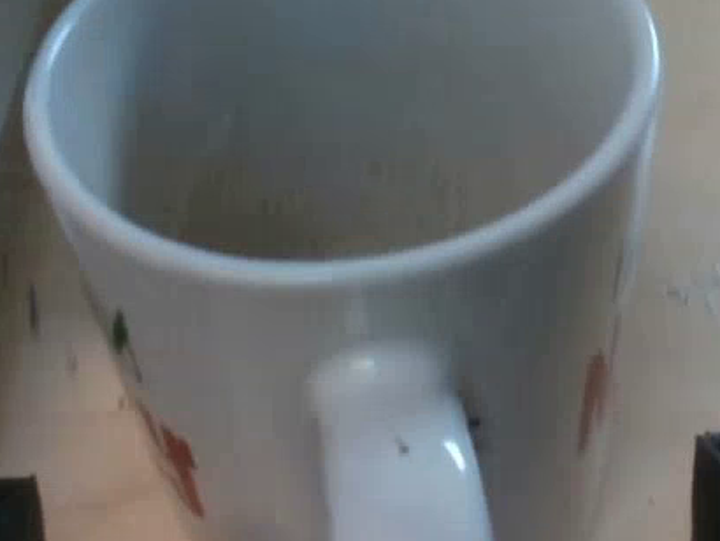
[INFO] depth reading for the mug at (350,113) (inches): 7.2
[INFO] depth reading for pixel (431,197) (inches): 7.5
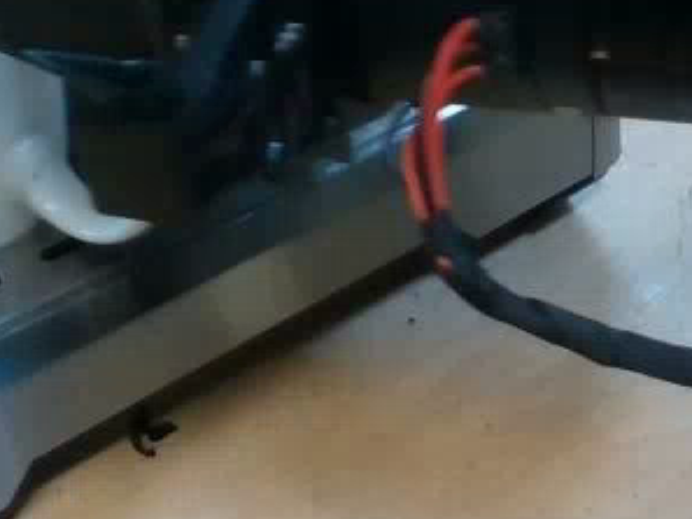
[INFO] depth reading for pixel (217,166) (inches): 9.2
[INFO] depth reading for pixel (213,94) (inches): 9.0
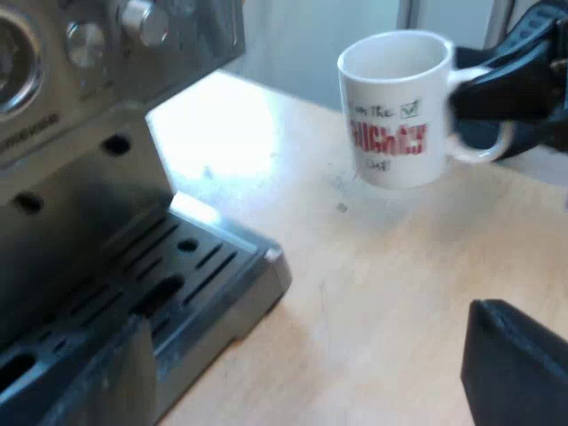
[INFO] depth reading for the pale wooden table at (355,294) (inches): 19.0
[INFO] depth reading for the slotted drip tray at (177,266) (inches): 16.8
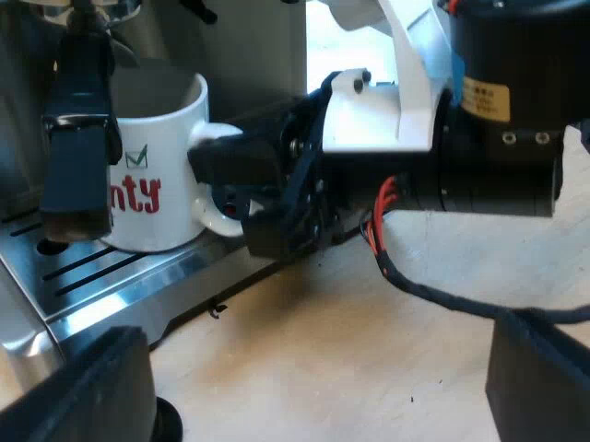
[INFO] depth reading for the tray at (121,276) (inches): 13.2
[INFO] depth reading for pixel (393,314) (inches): 16.1
